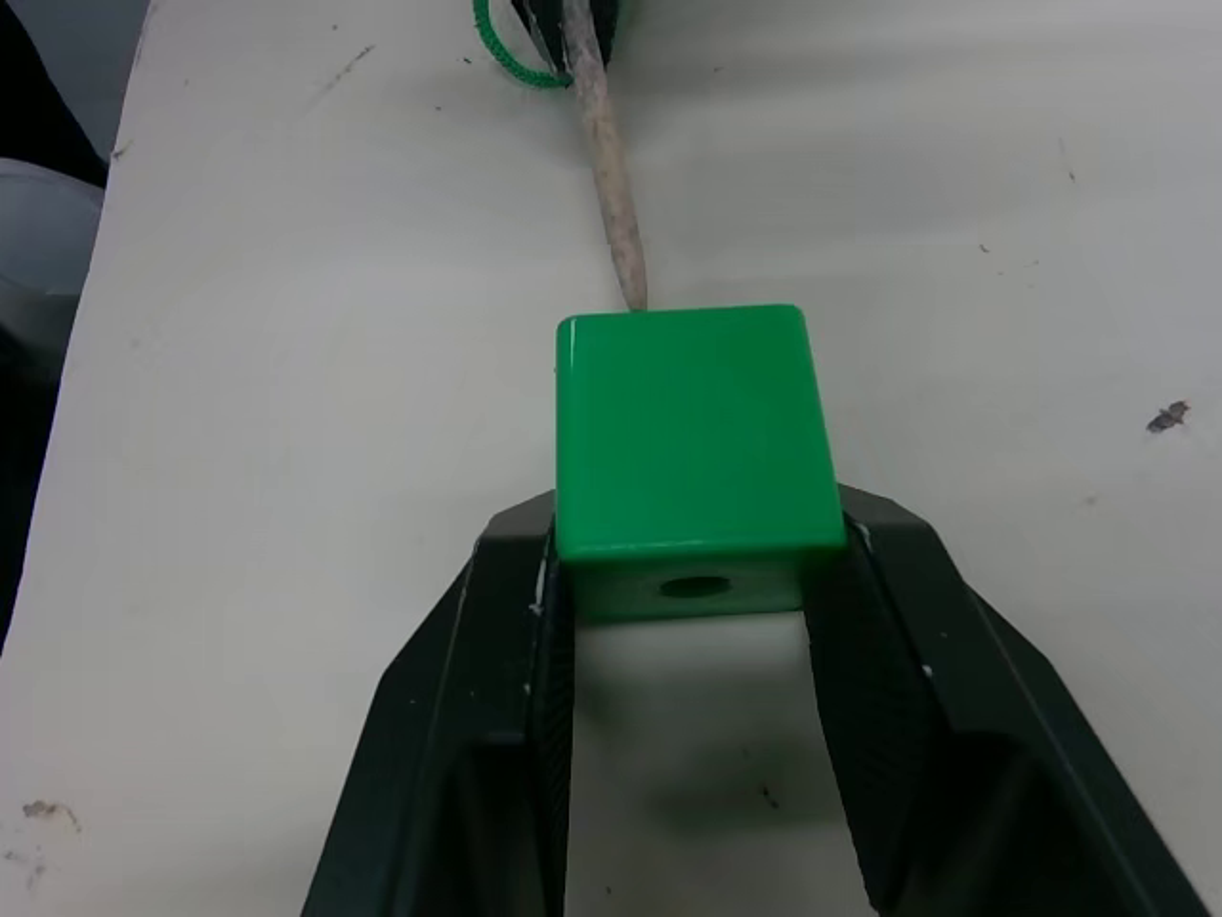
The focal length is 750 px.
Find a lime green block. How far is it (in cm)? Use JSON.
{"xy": [697, 505], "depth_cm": 7.4}
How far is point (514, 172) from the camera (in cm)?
13.2
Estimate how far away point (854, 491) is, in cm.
8.6
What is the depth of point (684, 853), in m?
0.09
